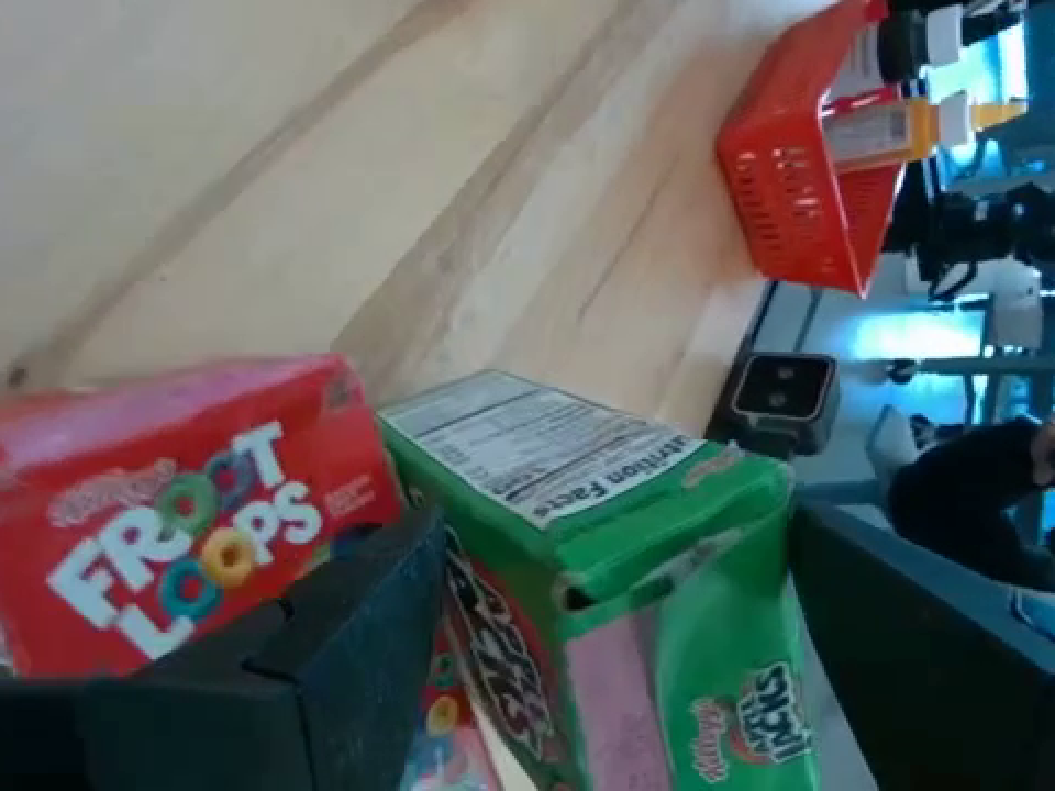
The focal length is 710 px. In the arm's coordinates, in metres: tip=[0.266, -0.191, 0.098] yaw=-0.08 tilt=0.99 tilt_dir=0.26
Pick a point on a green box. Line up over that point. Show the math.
Green box: pixel (605, 548)
Going straight down, the gripper lands at: (612, 527)
Offset right in the picture ≈ -0.013 m
Offset up in the picture ≈ 0.001 m
Picture right, in the arm's axes = (cos(yaw), sin(yaw)) = (cos(-0.08), sin(-0.08)) = (0.997, -0.080)
Picture up, in the arm's axes = (-sin(yaw), cos(yaw)) = (0.080, 0.997)
Move = offset right × picture right + offset up × picture up = -0.013 × (0.997, -0.080) + 0.001 × (0.080, 0.997) = (-0.013, 0.002) m
Goal = tip + move = (0.266, -0.191) + (-0.013, 0.002) = (0.253, -0.189) m
Distance to move = √((-0.013)² + 0.002²) = 0.013 m
Lined up before the move (within 0.02 m)? 0.013 < 0.02, so yes
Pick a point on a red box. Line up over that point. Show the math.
Red box: pixel (124, 539)
Going straight down, the gripper lands at: (612, 527)
Offset right in the picture ≈ -0.042 m
Offset up in the picture ≈ -0.002 m
Picture right, in the arm's axes = (cos(yaw), sin(yaw)) = (cos(-0.08), sin(-0.08)) = (0.997, -0.080)
Picture up, in the arm's axes = (-sin(yaw), cos(yaw)) = (0.080, 0.997)
Move = offset right × picture right + offset up × picture up = -0.042 × (0.997, -0.080) + (-0.002) × (0.080, 0.997) = (-0.042, 0.001) m
Goal = tip + move = (0.266, -0.191) + (-0.042, 0.001) = (0.224, -0.190) m
Distance to move = √((-0.042)² + 0.001²) = 0.042 m
Lined up before the move (within 0.02 m)? 0.042 ≥ 0.02, so no
